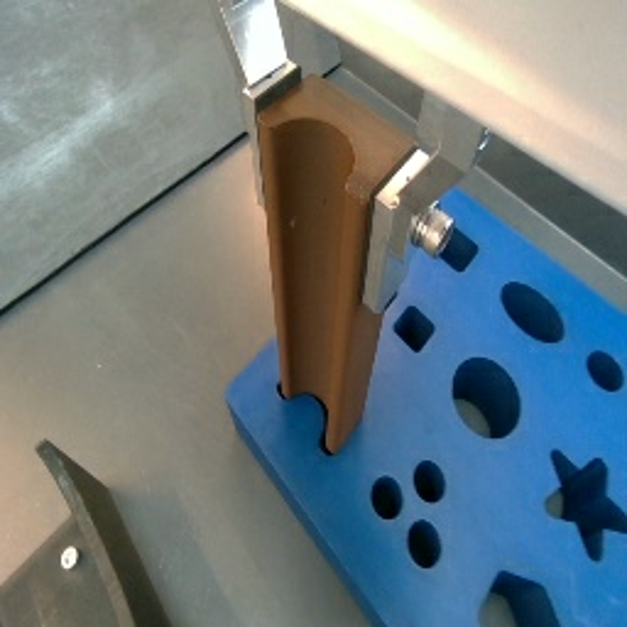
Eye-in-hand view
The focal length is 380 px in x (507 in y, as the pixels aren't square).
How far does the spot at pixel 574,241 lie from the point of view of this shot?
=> 361 mm
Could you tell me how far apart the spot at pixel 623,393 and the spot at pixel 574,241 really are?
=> 156 mm
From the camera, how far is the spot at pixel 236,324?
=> 330 mm
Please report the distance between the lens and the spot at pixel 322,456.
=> 231 mm
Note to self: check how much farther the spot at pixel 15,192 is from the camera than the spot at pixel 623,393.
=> 92 mm
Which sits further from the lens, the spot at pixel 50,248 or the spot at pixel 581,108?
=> the spot at pixel 50,248
